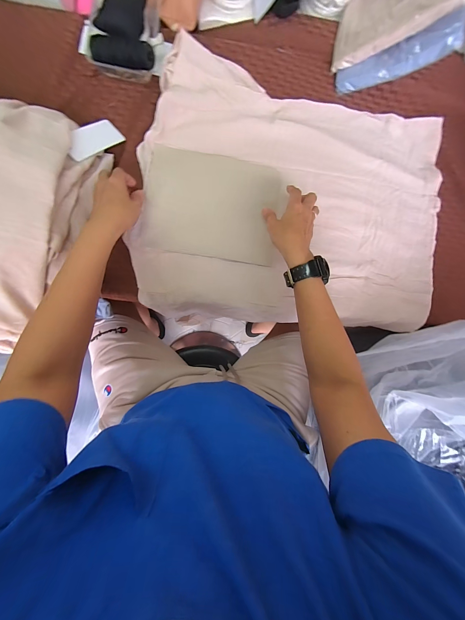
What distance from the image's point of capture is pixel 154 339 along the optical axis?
1.928 ft

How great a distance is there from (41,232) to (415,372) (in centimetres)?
63.0

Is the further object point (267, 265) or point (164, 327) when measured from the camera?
point (164, 327)

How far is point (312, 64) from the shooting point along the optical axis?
0.528 metres

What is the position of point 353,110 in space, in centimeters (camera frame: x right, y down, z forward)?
(25.6, -42.2, 52.3)

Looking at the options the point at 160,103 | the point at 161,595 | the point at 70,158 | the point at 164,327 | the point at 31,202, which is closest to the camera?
the point at 161,595

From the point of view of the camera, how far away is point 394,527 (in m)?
0.180

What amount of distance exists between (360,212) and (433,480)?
46.9 centimetres

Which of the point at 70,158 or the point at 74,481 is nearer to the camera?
the point at 74,481

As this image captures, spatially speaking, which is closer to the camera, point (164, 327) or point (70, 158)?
point (70, 158)

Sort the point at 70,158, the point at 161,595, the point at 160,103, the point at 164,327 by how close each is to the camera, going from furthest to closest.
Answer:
the point at 164,327 > the point at 160,103 > the point at 70,158 > the point at 161,595

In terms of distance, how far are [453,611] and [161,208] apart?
0.557 m

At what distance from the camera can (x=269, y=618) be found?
0.150 metres

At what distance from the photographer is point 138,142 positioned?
482 millimetres

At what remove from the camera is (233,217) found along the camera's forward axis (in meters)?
0.496

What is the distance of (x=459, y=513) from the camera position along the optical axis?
8.06 inches

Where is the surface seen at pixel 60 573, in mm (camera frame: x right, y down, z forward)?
(-124, 189, 178)

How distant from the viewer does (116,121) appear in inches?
18.73

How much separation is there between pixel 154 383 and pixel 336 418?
34.2cm

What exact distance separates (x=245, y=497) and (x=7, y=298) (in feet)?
1.264

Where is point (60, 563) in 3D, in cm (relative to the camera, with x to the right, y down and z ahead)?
(-12.7, 18.7, 18.2)

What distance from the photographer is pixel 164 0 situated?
0.476 metres

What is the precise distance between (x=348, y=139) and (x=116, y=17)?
1.628 ft
